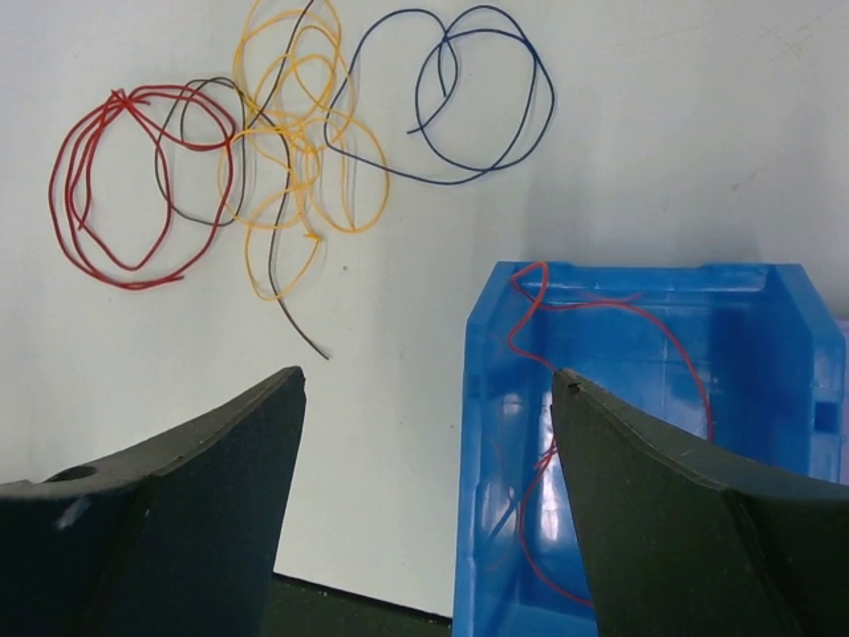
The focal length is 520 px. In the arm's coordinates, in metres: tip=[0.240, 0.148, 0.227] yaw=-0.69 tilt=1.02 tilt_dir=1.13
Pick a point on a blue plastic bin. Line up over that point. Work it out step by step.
Blue plastic bin: pixel (756, 328)
Spot straight below the gripper: (550, 369)
Gap right in the picture ≈ 0.116 m
Gap up in the picture ≈ 0.022 m
Picture right, in the arm's axes = (cos(yaw), sin(yaw)) = (cos(-0.69), sin(-0.69)) = (0.771, -0.637)
Picture up, in the arm's axes = (-sin(yaw), cos(yaw)) = (0.637, 0.771)
Move = gap right × picture right + gap up × picture up = 0.116 × (0.771, -0.637) + 0.022 × (0.637, 0.771) = (0.103, -0.057) m
Target = tip + move = (0.240, 0.148) + (0.103, -0.057) = (0.343, 0.091) m
Distance to move = √(0.103² + (-0.057)²) = 0.118 m
Already lined up (within 0.02 m)? 0.118 ≥ 0.02, so no
